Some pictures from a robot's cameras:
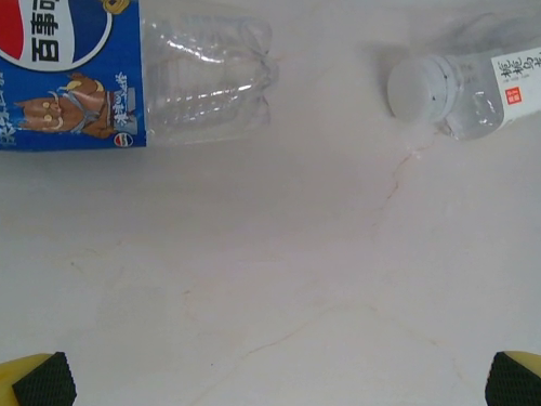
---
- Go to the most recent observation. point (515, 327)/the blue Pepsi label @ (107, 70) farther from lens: point (515, 327)
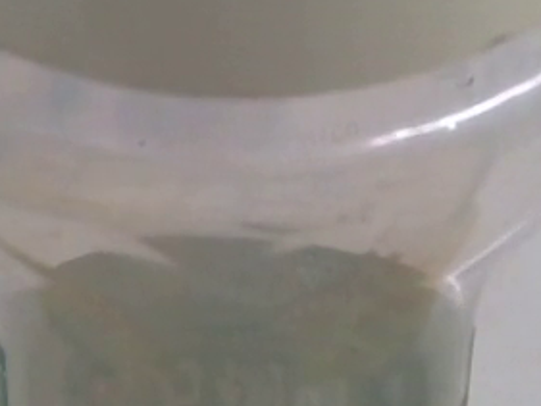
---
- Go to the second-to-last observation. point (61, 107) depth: 17.7 centimeters
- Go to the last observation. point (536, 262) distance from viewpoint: 20.1 centimeters
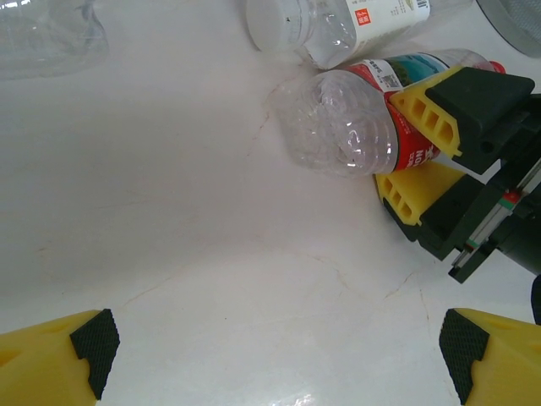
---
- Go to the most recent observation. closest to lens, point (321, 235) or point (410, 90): point (410, 90)
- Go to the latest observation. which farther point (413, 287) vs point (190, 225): point (413, 287)
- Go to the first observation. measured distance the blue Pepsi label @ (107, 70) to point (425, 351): 22.4 centimeters
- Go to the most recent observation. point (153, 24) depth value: 19.2 centimeters
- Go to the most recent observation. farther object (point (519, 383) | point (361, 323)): point (361, 323)
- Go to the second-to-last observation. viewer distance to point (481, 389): 19.8 centimeters
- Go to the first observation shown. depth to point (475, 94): 24.7 centimeters
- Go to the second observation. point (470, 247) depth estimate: 20.2 centimeters
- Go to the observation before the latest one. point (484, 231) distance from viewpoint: 20.3 centimeters
